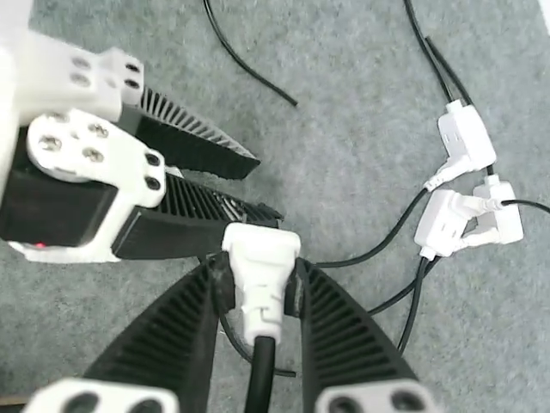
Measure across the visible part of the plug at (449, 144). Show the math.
Real span: about 5.1 cm
Endpoints: (439, 120), (462, 174)
Apparent span = sqrt((462 - 439)^2 + (174 - 120)^2) = 59 px
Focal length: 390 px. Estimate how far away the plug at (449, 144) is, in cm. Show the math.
Depth = focal length * real span / apparent span = 390 * 5.1 / 59 = 33.7 cm
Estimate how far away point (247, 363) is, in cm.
27.6
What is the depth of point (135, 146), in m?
0.127
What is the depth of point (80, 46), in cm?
24.2
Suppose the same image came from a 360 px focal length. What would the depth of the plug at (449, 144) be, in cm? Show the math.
Depth = focal length * real span / apparent span = 360 * 5.1 / 59 = 31.1 cm
